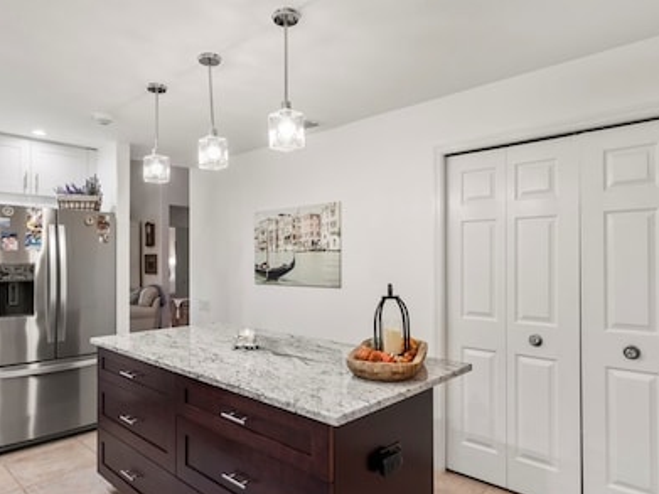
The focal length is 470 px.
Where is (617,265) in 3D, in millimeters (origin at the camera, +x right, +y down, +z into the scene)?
(1441, 103, 2510)

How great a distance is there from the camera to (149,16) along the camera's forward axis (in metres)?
2.00

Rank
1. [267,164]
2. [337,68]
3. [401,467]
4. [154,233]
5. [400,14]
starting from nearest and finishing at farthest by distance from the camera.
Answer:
[401,467], [400,14], [337,68], [267,164], [154,233]

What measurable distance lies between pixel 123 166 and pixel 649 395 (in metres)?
3.88

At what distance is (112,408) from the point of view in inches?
98.2

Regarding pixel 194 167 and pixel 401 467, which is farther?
pixel 194 167

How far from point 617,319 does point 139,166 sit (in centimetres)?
467

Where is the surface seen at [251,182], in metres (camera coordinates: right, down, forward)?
(-0.72, -0.57, 4.31)

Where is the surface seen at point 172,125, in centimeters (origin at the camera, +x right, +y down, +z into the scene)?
(-119, -90, 352)

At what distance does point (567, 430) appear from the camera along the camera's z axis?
103 inches

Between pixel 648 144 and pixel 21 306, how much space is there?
13.0 ft

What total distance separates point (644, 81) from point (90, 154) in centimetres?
400

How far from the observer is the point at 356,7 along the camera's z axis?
2017mm

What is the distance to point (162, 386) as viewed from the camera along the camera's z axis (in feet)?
6.89

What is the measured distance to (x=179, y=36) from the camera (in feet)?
7.14

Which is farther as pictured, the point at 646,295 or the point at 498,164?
the point at 498,164

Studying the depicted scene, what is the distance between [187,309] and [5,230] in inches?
96.8

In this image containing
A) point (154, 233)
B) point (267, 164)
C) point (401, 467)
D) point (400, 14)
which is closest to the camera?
point (401, 467)

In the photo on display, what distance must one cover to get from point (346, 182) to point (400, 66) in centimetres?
111

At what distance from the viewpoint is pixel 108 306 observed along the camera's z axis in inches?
145

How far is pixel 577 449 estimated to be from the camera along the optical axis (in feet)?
8.49

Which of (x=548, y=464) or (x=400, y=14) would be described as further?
(x=548, y=464)

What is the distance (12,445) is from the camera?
10.3 feet
